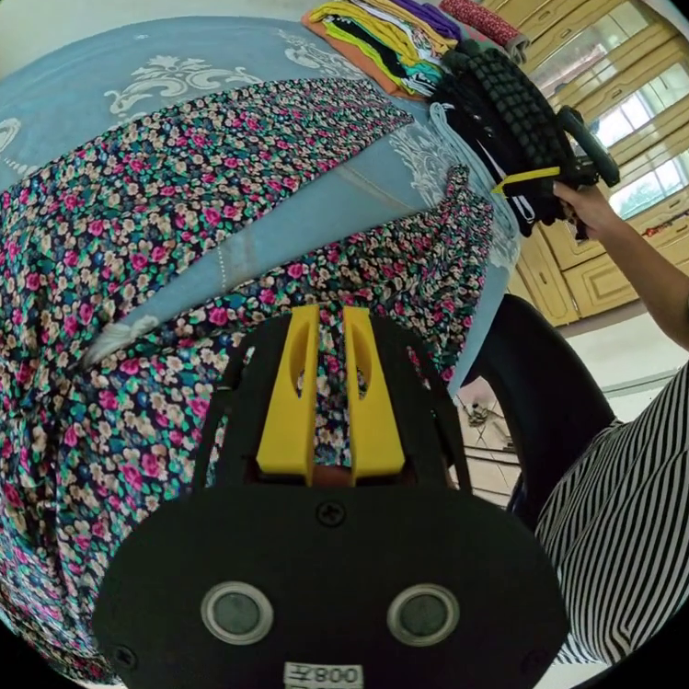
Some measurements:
Question: The point at (182, 140) — depth?
a. 39.4 centimetres b. 13.4 centimetres c. 67.8 centimetres d. 22.9 centimetres
Answer: d

Question: What's the z-distance of the point at (522, 341) from the camera?
a. 97.8 centimetres b. 46.6 centimetres c. 205.4 centimetres d. 431.2 centimetres
Answer: b

Question: Could you tell me how far apart the point at (522, 341) and the point at (324, 113) really are?
a. 37.9 centimetres b. 58.9 centimetres
Answer: b

Question: How much distance separates the camera from the point at (479, 311)?
a. 166.0 centimetres b. 21.9 centimetres c. 84.5 centimetres d. 43.1 centimetres
Answer: d

Question: I want to know how far the point at (182, 140) is from the point at (378, 427).
a. 9.5 centimetres b. 19.4 centimetres c. 39.5 centimetres
Answer: c

Question: 10 centimetres — is the point at (378, 427) closer than that to the camera?
a. Yes b. No
Answer: a

Question: For this image, determine the depth of the point at (442, 359).
a. 20.3 centimetres b. 12.1 centimetres c. 34.2 centimetres
Answer: c

Question: distance camera the point at (305, 116)
a. 33.1 centimetres b. 16.4 centimetres
Answer: a

